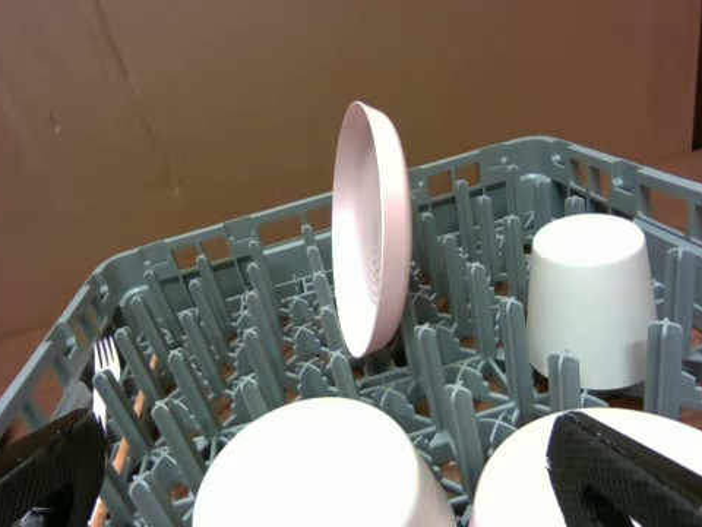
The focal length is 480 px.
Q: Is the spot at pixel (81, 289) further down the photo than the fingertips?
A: no
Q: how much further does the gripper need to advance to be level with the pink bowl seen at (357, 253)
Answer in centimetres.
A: 29.9
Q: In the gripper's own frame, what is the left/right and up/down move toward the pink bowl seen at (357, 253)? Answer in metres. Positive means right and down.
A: (0.024, 0.091)
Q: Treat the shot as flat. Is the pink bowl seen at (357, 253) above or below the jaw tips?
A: above
